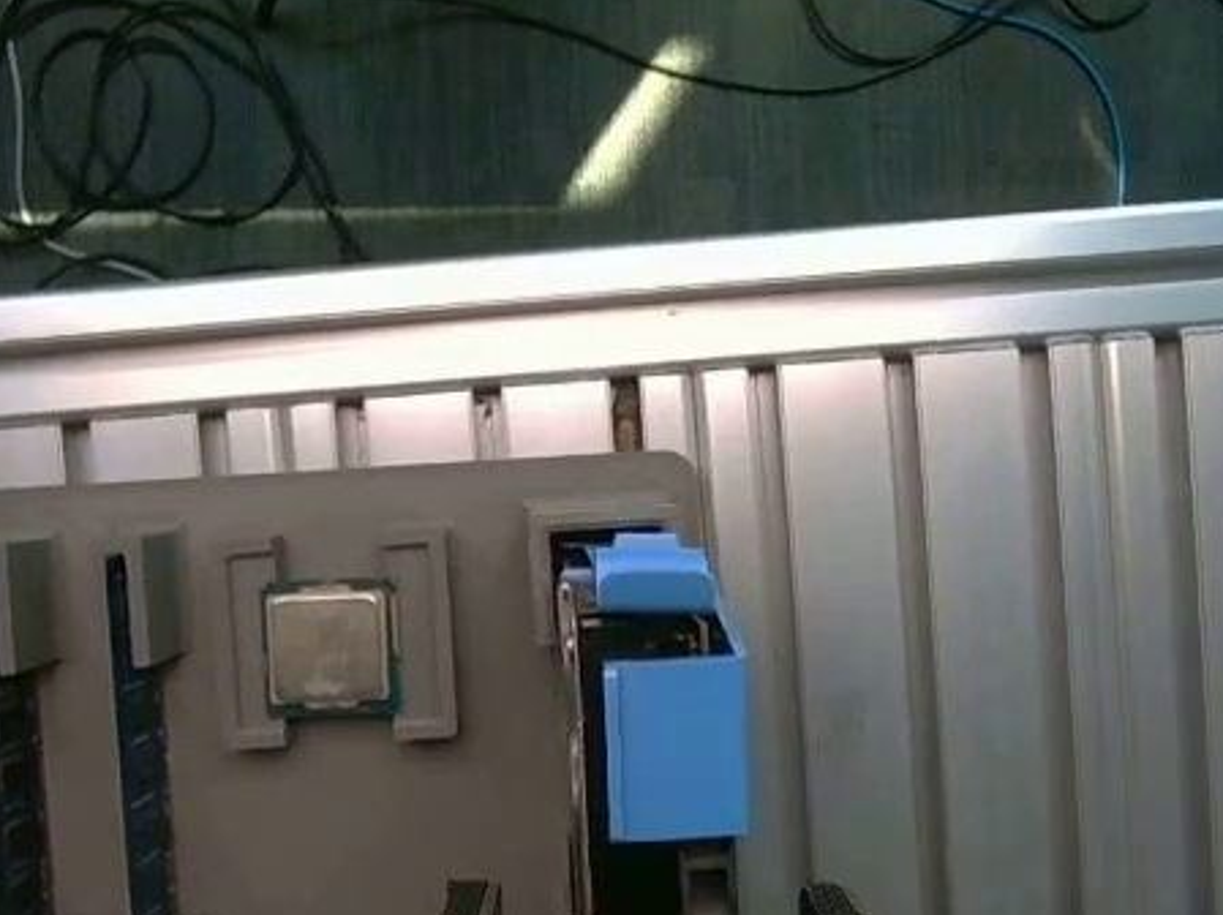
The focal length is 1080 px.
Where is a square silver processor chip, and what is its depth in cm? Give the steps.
Position in the image: (330, 646)
Edges: (327, 583), (332, 709)
Size in the image = √((332 − 327)² + (709 − 583)²) = 126 px
Real size ≈ 3.4 cm
Distance from the camera = focal length × real size ÷ size in the image = 1080 × 3.4 ÷ 126 = 29.1 cm
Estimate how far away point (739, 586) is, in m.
0.314
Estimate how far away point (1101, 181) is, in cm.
115.2
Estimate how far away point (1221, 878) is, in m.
0.319
